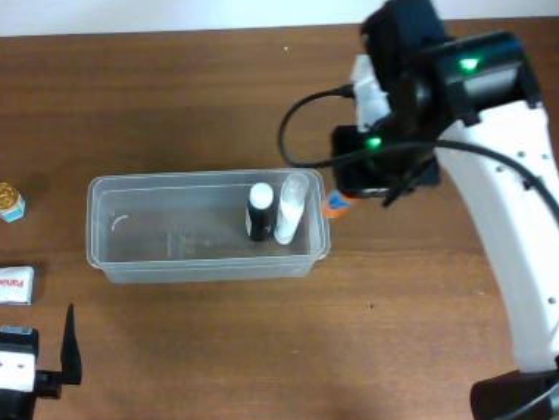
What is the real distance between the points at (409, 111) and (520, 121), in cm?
7.6
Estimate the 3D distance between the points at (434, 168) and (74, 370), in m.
0.429
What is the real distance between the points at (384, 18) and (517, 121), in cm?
15.9
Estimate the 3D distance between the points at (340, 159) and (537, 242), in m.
0.230
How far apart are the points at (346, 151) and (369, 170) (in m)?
0.029
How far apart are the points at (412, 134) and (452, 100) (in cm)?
9.1
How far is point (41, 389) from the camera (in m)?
0.714
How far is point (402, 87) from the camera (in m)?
0.503
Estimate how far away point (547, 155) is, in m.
0.464
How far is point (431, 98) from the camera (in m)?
0.486
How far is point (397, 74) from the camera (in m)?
0.568
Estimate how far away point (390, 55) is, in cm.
56.8
